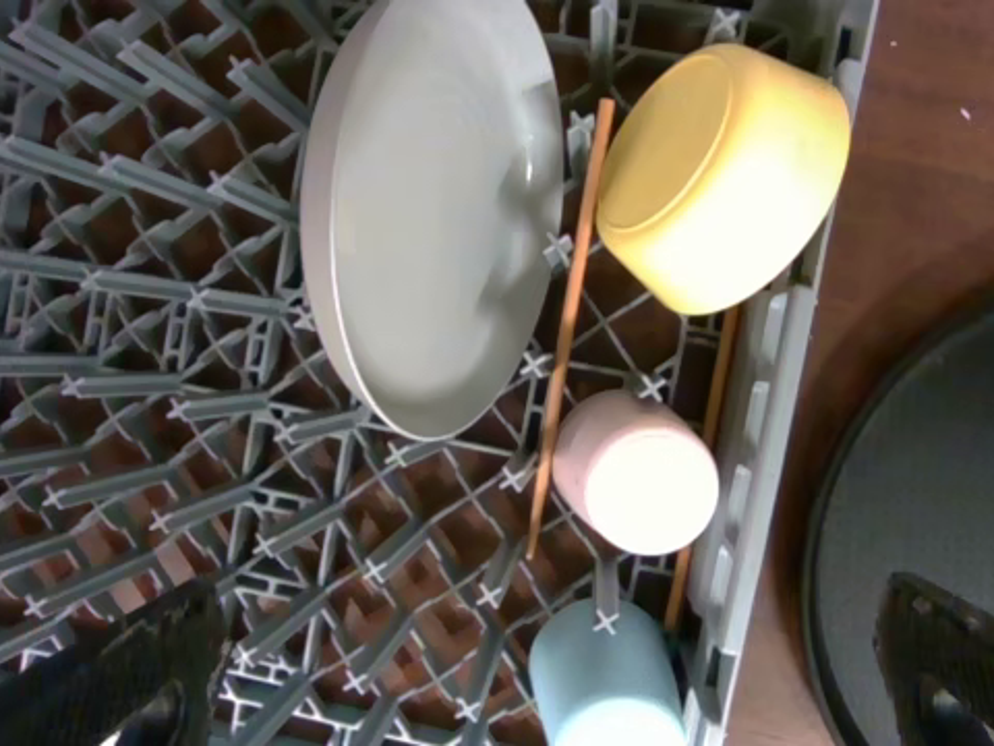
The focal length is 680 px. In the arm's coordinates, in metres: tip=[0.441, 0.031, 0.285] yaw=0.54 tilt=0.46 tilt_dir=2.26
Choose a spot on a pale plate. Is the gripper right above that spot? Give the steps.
Pale plate: at (433, 166)
Spot straight below the gripper: (585, 454)
Offset right in the picture ≈ -0.066 m
Offset up in the picture ≈ 0.121 m
Picture right, in the arm's axes = (cos(yaw), sin(yaw)) = (cos(0.54), sin(0.54)) = (0.858, 0.514)
Picture up, in the arm's axes = (-sin(yaw), cos(yaw)) = (-0.514, 0.858)
Move = offset right × picture right + offset up × picture up = -0.066 × (0.858, 0.514) + 0.121 × (-0.514, 0.858) = (-0.119, 0.070) m
New position = tip + move = (0.441, 0.031) + (-0.119, 0.070) = (0.322, 0.101) m
Distance to move = √((-0.119)² + 0.070²) = 0.138 m
Lined up (within 0.02 m)? 0.138 ≥ 0.02, so no
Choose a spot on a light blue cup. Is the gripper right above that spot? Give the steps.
Light blue cup: at (603, 676)
Spot straight below the gripper: (585, 454)
Offset right in the picture ≈ 0.008 m
Offset up in the picture ≈ -0.101 m
Picture right, in the arm's axes = (cos(yaw), sin(yaw)) = (cos(0.54), sin(0.54)) = (0.858, 0.514)
Picture up, in the arm's axes = (-sin(yaw), cos(yaw)) = (-0.514, 0.858)
Move = offset right × picture right + offset up × picture up = 0.008 × (0.858, 0.514) + (-0.101) × (-0.514, 0.858) = (0.059, -0.083) m
New position = tip + move = (0.441, 0.031) + (0.059, -0.083) = (0.500, -0.052) m
Distance to move = √(0.059² + (-0.083)²) = 0.102 m
Lined up (within 0.02 m)? 0.102 ≥ 0.02, so no
